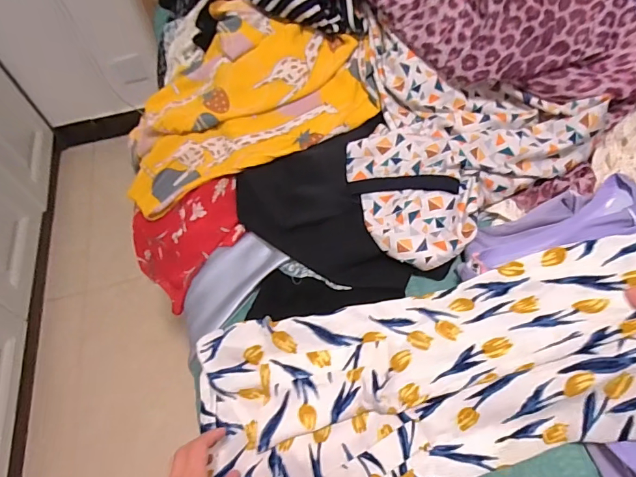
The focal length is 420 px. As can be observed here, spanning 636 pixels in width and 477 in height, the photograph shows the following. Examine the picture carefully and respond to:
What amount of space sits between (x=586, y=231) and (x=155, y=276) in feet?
2.188

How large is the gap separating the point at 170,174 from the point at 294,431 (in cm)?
44.4

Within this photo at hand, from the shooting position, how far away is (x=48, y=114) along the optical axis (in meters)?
1.511

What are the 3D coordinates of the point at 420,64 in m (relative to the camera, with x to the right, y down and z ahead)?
(0.146, -0.249, 0.608)

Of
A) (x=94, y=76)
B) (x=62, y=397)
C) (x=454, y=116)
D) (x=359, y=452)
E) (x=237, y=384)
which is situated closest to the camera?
(x=359, y=452)

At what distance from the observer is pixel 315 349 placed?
0.516m

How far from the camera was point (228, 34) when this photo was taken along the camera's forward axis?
26.77 inches

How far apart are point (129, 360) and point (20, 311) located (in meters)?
0.300

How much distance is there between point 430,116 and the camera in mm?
608

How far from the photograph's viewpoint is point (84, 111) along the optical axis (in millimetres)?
1484

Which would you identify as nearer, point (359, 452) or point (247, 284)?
point (359, 452)

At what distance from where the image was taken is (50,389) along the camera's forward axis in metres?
1.072

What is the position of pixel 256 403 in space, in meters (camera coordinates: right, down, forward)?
(-0.076, 0.205, 0.519)

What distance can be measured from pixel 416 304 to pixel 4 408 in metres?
0.982

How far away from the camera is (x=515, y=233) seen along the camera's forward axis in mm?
576

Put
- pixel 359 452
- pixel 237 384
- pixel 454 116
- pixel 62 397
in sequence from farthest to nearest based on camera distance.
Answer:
pixel 62 397
pixel 454 116
pixel 237 384
pixel 359 452

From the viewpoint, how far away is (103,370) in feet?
3.645

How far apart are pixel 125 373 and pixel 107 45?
100.5cm

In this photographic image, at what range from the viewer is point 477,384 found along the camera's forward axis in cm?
44.6

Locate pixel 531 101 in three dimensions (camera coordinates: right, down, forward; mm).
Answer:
(301, -193, 596)

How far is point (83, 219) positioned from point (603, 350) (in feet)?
4.740

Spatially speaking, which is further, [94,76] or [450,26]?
[94,76]

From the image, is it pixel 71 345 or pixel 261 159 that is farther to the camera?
pixel 71 345
